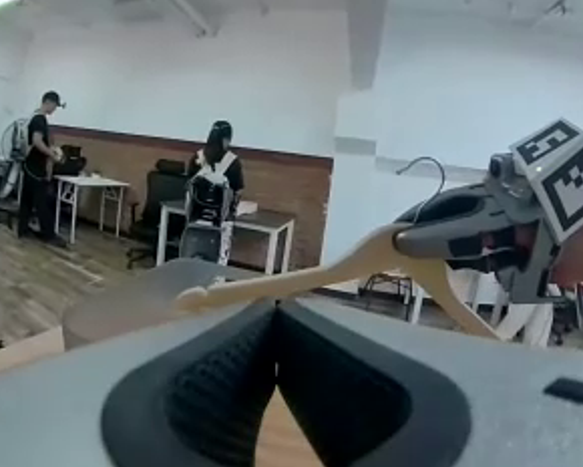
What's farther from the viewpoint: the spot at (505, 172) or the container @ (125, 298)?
That would be the container @ (125, 298).
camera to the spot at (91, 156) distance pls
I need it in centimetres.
365.7 centimetres, roughly.
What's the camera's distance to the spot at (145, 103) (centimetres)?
That's 336.2 centimetres.
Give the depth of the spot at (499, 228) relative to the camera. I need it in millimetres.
It's about 230 millimetres away.
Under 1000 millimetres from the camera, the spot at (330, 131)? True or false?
false
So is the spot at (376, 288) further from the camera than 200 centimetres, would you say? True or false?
true
